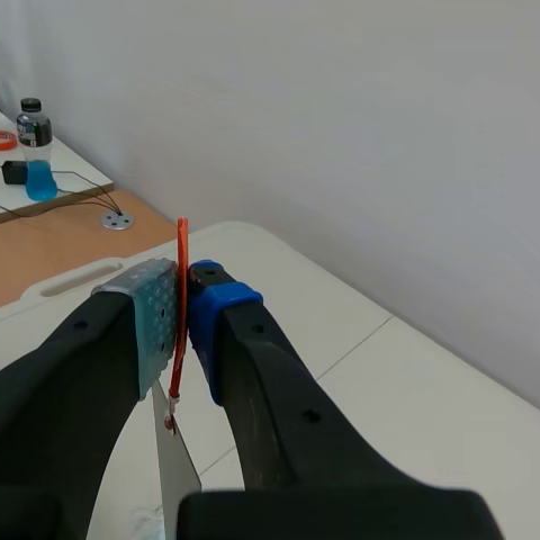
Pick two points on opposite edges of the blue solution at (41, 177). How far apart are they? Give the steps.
Real size ~ 8.9 cm
Opposite edges: (41, 161), (41, 200)
Size in the image = 200 - 161 = 39 px
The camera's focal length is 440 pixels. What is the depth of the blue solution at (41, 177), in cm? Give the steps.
Distance from the camera = focal length * real size / size in the image = 440 * 8.9 / 39 = 100.4 cm
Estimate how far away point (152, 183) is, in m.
1.034
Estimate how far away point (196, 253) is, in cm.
59.0
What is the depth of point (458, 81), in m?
0.509
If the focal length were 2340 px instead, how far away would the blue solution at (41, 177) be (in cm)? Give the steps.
Distance from the camera = focal length * real size / size in the image = 2340 * 8.9 / 39 = 534.0 cm
